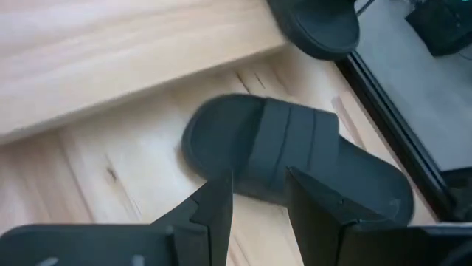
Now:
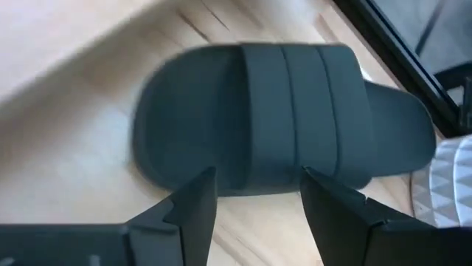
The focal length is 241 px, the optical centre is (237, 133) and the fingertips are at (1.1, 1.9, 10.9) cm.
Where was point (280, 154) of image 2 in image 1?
[266, 166]
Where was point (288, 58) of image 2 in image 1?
[292, 113]
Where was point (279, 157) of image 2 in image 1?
[264, 167]
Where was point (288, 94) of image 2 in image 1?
[284, 131]
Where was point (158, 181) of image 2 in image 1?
[193, 163]
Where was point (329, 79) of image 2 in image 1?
[314, 130]
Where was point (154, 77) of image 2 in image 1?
[207, 103]
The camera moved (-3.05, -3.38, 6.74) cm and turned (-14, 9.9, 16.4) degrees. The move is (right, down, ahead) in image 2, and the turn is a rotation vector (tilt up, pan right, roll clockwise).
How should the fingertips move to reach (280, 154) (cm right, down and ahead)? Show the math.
Same point in image 1: (266, 166)
Lens distortion: small
Without the rotation = (266, 166) rotated by (14, -9.9, -16.4) degrees = (224, 104)
Parallax in x = 224 - 280 = -56 px
Pixels from centre = 224 - 237 = -13 px
Depth = (focal length * move right - pixels from centre * move ahead) / parallax = (241 * (-3.05) - (-13) * 6.74) / (-56) = (-735.05 - (-87.62)) / (-56) = -647.43 / (-56) = 11.6 cm
Right of the camera = (x - centre x) * depth / focal length = (280 - 237) * 11.6 / 241 = 2.1 cm
Down from the camera = (y - centre y) * depth / focal length = (154 - 133) * 11.6 / 241 = 1.0 cm
From the fingertips = (right, down, depth) - fingertips = (2.1, 1.0, 11.6) - (1.1, 1.9, 10.9) = (1.0, -0.9, 0.7) cm
Between the fingers? maybe
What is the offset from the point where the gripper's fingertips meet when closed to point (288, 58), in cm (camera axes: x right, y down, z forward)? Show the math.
Same point in image 1: (292, 113)
Lens distortion: small
Without the rotation = (292, 113) rotated by (14, -9.9, -16.4) degrees = (235, 43)
Parallax in x = 235 - 288 = -53 px
Pixels from centre = 235 - 237 = -2 px
Depth = (focal length * move right - pixels from centre * move ahead) / parallax = (241 * (-3.05) - (-2) * 6.74) / (-53) = (-735.05 - (-13.48)) / (-53) = -721.57 / (-53) = 13.6 cm
Right of the camera = (x - centre x) * depth / focal length = (288 - 237) * 13.6 / 241 = 2.9 cm
Down from the camera = (y - centre y) * depth / focal length = (58 - 133) * 13.6 / 241 = -4.2 cm
From the fingertips = (right, down, depth) - fingertips = (2.9, -4.2, 13.6) - (1.1, 1.9, 10.9) = (1.8, -6.1, 2.7) cm
Between the fingers? no
